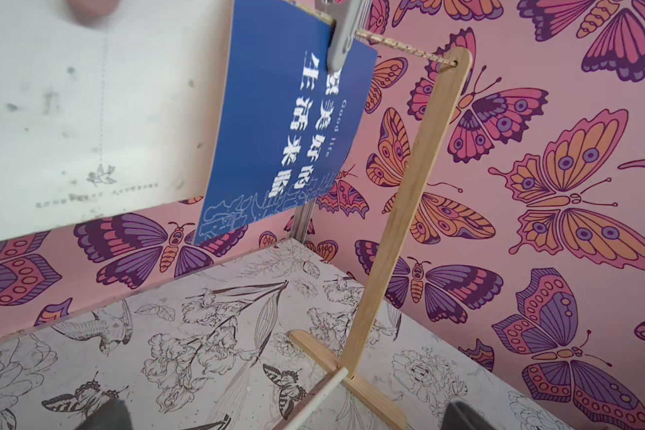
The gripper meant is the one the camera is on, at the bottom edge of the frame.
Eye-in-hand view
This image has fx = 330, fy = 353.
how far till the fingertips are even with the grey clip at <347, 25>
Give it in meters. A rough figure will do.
about 0.13 m
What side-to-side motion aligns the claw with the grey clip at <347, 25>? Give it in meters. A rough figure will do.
right: 0.03 m
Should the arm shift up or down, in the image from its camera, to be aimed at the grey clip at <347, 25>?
up
